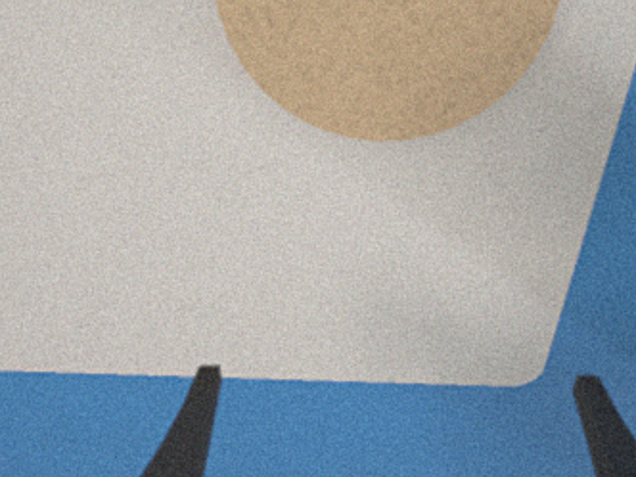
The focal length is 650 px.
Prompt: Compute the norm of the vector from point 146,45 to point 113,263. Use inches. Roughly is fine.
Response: 4

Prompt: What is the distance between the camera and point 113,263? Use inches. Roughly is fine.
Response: 10

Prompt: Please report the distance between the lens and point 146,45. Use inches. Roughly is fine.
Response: 8

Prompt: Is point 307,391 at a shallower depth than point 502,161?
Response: no

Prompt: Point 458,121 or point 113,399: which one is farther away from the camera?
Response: point 113,399

